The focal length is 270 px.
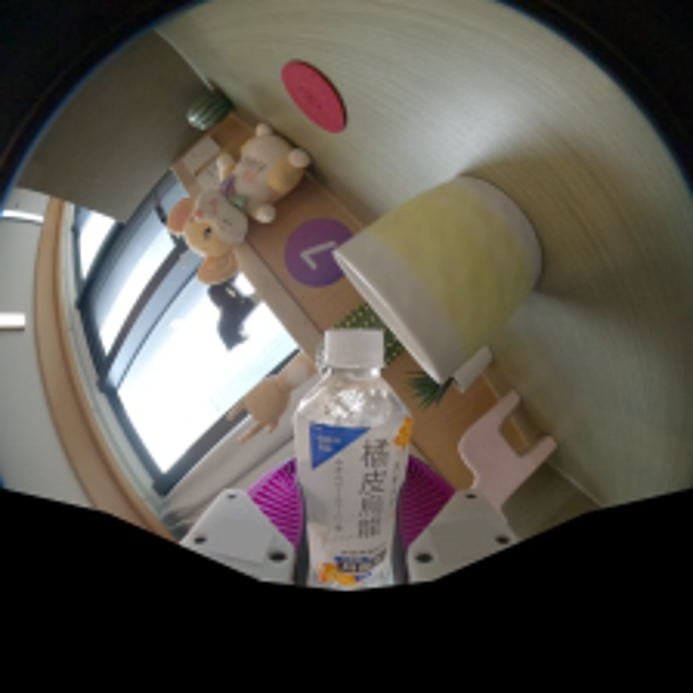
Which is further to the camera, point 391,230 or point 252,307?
point 252,307

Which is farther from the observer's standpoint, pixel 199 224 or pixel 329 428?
pixel 199 224

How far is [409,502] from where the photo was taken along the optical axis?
96 mm

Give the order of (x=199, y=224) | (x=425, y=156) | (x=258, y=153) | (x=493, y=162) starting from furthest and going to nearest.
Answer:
1. (x=199, y=224)
2. (x=258, y=153)
3. (x=425, y=156)
4. (x=493, y=162)

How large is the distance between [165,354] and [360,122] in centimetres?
144.0

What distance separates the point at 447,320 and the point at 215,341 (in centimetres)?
120.6

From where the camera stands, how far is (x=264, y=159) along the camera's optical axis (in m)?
0.317

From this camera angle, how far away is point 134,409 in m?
1.253

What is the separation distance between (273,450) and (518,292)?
2.678ft

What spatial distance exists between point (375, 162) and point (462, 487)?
0.501m

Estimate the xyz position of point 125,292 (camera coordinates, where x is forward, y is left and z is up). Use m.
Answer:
(1.196, 1.354, 0.324)

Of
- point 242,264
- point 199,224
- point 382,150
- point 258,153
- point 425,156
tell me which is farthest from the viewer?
point 242,264

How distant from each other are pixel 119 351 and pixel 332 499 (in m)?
1.630

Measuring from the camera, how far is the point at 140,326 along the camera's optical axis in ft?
3.700

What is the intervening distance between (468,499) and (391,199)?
9.88 inches

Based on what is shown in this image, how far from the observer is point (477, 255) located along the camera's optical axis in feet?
0.337

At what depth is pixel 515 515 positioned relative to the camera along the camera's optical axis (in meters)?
0.278

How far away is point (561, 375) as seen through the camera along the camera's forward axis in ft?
0.531

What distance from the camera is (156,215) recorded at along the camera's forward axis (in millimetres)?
1147

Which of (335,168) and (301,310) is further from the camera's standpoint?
(301,310)

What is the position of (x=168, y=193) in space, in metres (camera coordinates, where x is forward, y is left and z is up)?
(1.094, 1.022, 0.870)

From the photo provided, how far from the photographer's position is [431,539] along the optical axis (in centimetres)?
6.9

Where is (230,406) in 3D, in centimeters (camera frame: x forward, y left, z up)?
(110.1, 51.8, -27.1)
